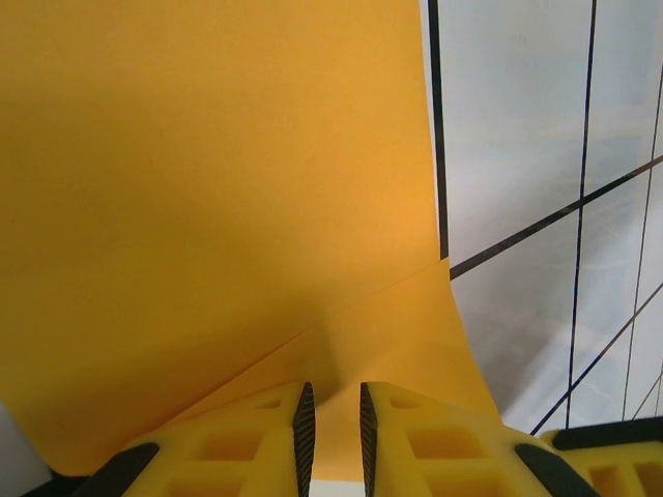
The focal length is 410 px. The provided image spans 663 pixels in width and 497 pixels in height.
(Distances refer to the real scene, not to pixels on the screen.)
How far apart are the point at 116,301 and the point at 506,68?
0.12m

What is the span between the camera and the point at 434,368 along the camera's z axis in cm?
12.2

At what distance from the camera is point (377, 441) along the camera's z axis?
0.07m

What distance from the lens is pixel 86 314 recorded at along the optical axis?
63 mm

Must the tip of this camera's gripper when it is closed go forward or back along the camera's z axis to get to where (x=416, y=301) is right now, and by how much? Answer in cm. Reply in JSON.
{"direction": "forward", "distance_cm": 1.9}

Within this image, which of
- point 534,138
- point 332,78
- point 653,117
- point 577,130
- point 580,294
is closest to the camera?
point 332,78

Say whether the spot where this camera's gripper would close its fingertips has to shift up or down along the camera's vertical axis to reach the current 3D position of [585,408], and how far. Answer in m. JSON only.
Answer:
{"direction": "down", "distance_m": 0.056}

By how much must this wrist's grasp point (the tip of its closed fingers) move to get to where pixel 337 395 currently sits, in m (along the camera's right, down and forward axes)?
(0.000, 0.001, 0.006)

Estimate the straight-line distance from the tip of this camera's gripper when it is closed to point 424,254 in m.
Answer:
0.04

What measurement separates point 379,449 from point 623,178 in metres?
0.21

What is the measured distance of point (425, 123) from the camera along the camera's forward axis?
0.343 feet

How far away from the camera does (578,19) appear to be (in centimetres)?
15.0

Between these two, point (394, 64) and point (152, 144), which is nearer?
point (152, 144)

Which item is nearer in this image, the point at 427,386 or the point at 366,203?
the point at 366,203

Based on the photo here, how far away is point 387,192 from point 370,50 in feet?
0.10

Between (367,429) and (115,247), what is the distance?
0.06 meters

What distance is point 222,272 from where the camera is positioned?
2.98 inches

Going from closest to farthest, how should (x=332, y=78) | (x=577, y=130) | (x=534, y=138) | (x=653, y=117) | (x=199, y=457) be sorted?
(x=199, y=457), (x=332, y=78), (x=534, y=138), (x=577, y=130), (x=653, y=117)

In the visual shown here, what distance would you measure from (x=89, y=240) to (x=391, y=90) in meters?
0.07

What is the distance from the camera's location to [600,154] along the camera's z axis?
184mm

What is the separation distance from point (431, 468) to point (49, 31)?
0.08 m

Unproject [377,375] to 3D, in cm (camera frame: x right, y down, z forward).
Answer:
(1.3, 3.3, 10.7)

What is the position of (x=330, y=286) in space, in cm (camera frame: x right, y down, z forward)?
(0.0, 0.8, 9.3)

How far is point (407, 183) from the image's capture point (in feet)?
0.34

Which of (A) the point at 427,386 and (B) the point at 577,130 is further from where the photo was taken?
(B) the point at 577,130

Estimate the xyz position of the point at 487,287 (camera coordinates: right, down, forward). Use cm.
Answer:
(5.4, 1.2, 13.9)

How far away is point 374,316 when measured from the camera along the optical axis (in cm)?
10.3
